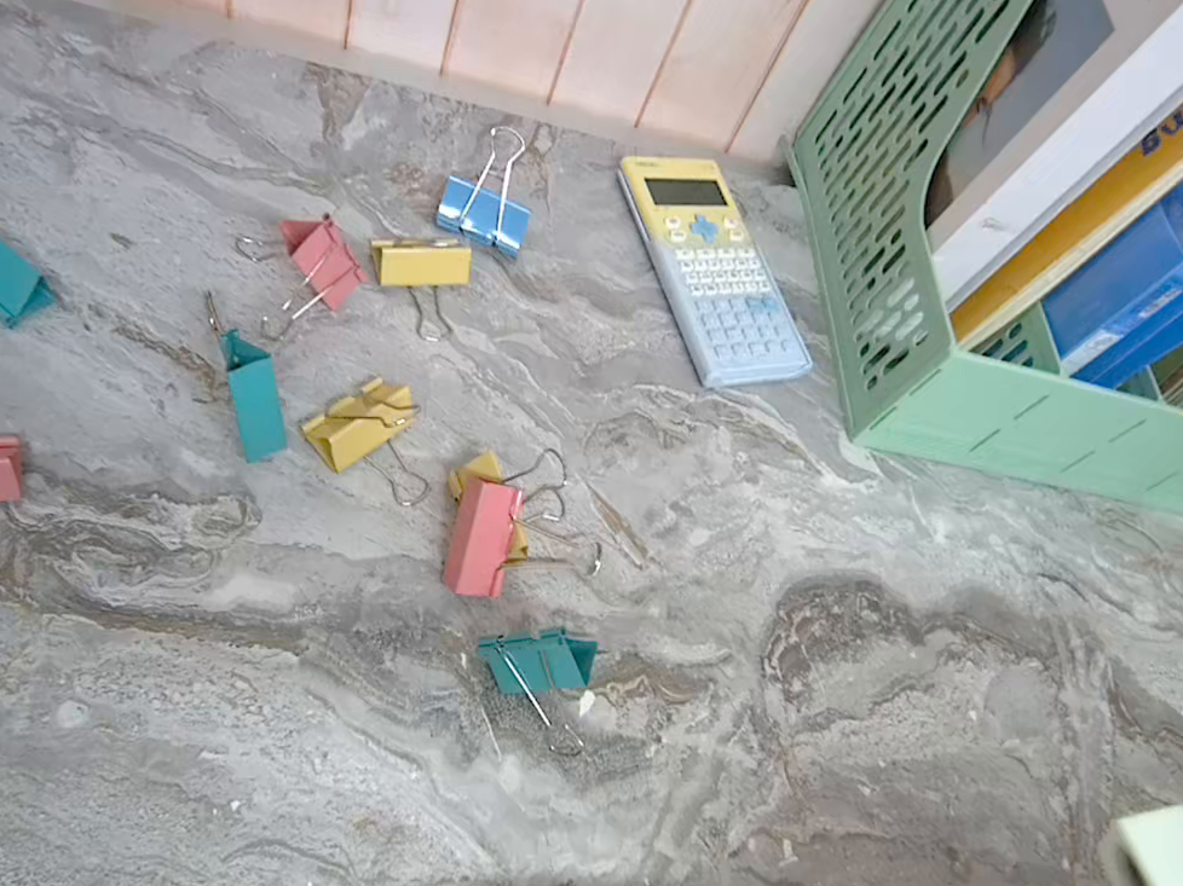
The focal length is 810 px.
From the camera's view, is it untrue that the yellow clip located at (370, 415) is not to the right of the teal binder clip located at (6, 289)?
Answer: Yes
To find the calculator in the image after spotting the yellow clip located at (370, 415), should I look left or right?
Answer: Right
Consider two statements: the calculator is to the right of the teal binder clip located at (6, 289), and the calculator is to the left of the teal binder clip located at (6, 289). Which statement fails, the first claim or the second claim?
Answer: The second claim
